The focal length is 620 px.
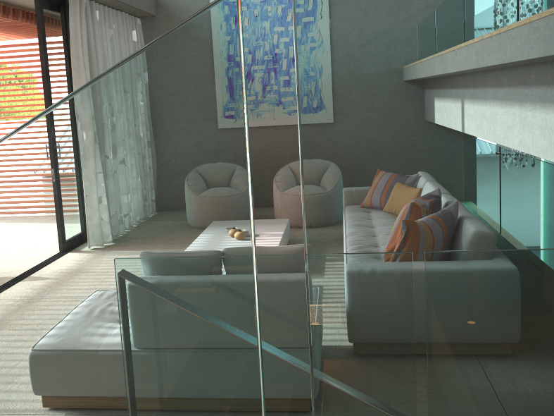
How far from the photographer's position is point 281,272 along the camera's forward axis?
2.76m

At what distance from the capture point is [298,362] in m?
2.63

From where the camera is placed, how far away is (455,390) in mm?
556

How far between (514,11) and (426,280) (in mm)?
231

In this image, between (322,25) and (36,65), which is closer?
(322,25)

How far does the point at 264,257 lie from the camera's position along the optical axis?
2.76 meters

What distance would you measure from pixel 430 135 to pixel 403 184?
0.15 feet

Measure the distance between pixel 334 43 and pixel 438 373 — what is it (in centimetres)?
30

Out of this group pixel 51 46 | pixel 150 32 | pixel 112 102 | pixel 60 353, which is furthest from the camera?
pixel 150 32

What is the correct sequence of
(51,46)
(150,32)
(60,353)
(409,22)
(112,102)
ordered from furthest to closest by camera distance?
(150,32) > (51,46) > (60,353) > (112,102) > (409,22)

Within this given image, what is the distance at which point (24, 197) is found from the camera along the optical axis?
56 cm

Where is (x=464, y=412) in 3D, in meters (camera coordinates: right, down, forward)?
(0.16, 0.18, 0.56)

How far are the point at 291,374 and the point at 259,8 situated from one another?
708 cm

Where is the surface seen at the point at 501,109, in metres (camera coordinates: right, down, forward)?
(0.18, -0.08, 0.51)

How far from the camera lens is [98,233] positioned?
1.85ft

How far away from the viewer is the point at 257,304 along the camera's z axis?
1.84ft

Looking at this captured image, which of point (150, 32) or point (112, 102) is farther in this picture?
point (150, 32)

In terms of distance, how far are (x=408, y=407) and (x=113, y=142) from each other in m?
0.35

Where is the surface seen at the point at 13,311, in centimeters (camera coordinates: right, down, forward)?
(-25, 10, 59)

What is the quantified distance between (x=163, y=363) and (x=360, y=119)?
11.2 inches

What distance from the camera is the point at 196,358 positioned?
0.58m

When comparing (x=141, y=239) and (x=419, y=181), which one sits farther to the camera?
(x=141, y=239)

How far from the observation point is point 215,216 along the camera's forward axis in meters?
0.55
